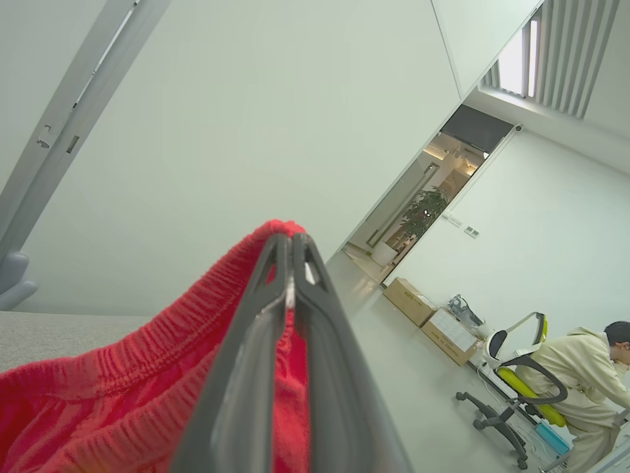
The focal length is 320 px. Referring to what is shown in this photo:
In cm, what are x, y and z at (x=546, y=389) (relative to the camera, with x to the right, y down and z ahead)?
(138.4, 91.7, 204.1)

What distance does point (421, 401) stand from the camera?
82.20 inches

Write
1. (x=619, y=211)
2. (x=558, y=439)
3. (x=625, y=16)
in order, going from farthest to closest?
(x=619, y=211) > (x=558, y=439) > (x=625, y=16)

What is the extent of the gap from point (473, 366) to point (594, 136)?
2248 millimetres

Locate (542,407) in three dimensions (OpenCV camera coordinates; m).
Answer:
(1.408, 1.063, 2.107)

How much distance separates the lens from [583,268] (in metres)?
2.973

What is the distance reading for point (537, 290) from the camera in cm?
307.7

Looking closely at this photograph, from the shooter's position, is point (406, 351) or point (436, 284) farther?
point (436, 284)

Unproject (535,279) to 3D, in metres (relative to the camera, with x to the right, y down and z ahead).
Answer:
(1.997, 0.389, 3.096)

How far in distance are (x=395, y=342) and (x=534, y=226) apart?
70.11 inches

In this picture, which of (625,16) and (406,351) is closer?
(625,16)

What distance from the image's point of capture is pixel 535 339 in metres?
2.227

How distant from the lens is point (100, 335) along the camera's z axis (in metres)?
0.368

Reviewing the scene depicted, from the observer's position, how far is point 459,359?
10.070 ft

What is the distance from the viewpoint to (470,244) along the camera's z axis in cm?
338.9

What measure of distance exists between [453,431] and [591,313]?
182.3cm

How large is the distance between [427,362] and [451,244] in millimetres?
1338

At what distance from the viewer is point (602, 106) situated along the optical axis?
2536 mm

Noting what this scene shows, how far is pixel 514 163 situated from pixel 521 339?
191.6 cm

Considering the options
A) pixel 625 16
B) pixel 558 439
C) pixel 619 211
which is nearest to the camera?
pixel 625 16

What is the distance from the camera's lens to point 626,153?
2.778 m

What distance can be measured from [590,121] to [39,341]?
145.23 inches
